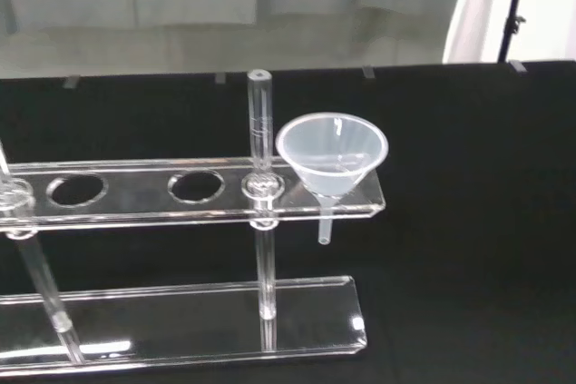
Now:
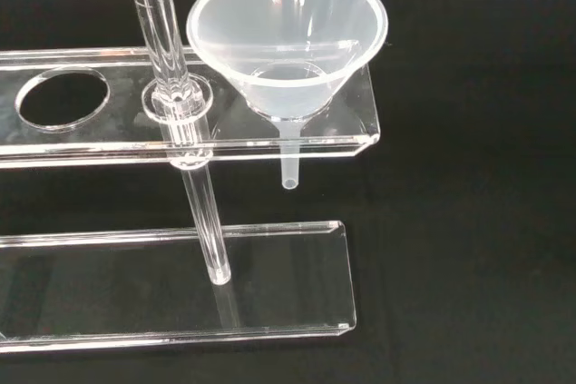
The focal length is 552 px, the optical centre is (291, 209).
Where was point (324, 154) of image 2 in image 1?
[349, 216]
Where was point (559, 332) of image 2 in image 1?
[507, 349]
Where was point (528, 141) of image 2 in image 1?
[480, 222]
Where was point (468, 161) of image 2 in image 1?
[438, 236]
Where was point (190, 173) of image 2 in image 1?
[262, 234]
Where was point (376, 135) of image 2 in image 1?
[383, 205]
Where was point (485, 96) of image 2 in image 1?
[448, 191]
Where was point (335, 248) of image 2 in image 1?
[348, 294]
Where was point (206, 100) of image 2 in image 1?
[279, 187]
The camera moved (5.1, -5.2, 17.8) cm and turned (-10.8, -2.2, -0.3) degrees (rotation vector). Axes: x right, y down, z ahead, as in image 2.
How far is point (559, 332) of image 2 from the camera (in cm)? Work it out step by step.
Match in image 1: (507, 349)
Lens distortion: small
Without the rotation = (507, 349) rotated by (10.8, 2.2, 0.3) degrees = (525, 245)
Disparity in y = 245 − 332 = -87 px
Pixels from centre = 245 − 209 = 36 px
Depth = (focal length × move down − pixels from centre × move ahead) ÷ disparity = (552 × (-5.2) − 36 × 17.8) ÷ (-87) = (-2870.4 − 640.8) ÷ (-87) = -3511.2 ÷ (-87) = 40.4 cm
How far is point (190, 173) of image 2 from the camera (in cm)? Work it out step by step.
Match in image 1: (262, 234)
Lens distortion: small
Without the rotation = (262, 234) rotated by (10.8, 2.2, 0.3) degrees = (283, 129)
Disparity in x = 283 − 190 = 93 px
Pixels from centre = 283 − 291 = -8 px
Depth = (focal length × move right − pixels from centre × move ahead) ÷ disparity = (552 × 5.1 − (-8) × 17.8) ÷ 93 = (2815.2 − (-142.4)) ÷ 93 = 2957.6 ÷ 93 = 31.8 cm
